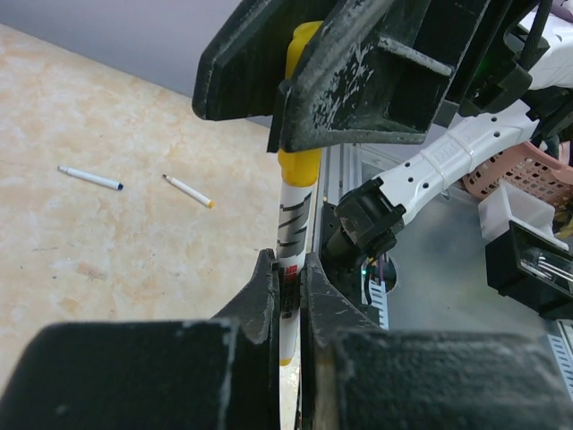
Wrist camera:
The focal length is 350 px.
Q1. Is pixel (239, 56) nearer to the camera than pixel (95, 241), or the other way round?
A1. pixel (239, 56)

Q2. From the camera, how far is pixel (149, 312)?
A2. 15.9 inches

Q3. Is pixel (558, 155) nearer than 50 inches to the camera or not?
A3. yes

Q4. Find the depth of pixel (78, 165).
A4. 19.0 inches

Q5. Of the two, pixel (206, 104) and pixel (43, 43), which one is farther back?
A5. pixel (43, 43)

